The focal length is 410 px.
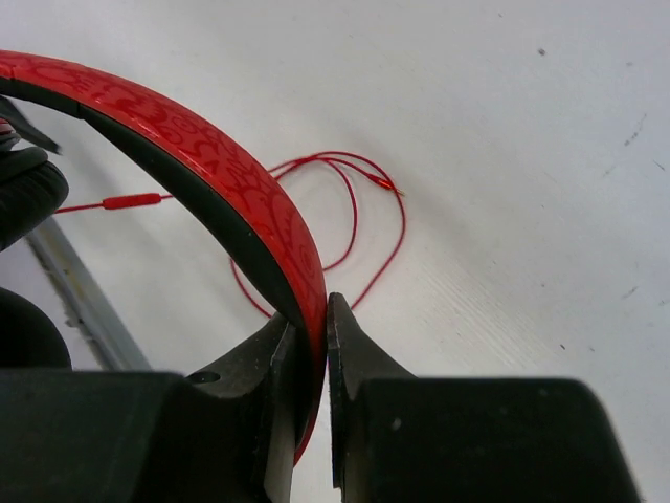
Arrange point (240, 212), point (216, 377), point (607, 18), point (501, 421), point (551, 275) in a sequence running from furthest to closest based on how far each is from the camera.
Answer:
point (607, 18) > point (551, 275) > point (240, 212) > point (216, 377) > point (501, 421)

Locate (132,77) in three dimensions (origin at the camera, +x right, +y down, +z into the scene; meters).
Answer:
(-0.236, -0.210, 0.473)

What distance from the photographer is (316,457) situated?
35.9cm

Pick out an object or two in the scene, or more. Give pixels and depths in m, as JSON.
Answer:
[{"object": "headband", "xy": [225, 183], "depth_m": 0.102}]

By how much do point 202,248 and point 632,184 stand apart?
1.304 feet

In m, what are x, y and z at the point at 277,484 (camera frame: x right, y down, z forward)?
(-0.012, 0.049, 0.088)

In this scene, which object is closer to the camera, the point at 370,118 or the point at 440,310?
the point at 440,310

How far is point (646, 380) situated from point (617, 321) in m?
0.049

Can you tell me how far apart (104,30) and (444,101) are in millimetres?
419

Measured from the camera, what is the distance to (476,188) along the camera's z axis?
37.0cm

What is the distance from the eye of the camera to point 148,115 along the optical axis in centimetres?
10.1

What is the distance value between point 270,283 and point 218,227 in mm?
20

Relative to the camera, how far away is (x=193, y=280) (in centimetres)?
41.3

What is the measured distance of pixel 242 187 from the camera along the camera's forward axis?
0.348ft

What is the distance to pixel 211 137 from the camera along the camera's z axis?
0.110 metres

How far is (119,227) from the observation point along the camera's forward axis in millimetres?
441

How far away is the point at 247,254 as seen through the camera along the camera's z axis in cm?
10.8

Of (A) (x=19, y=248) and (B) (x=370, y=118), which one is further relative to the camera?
(A) (x=19, y=248)
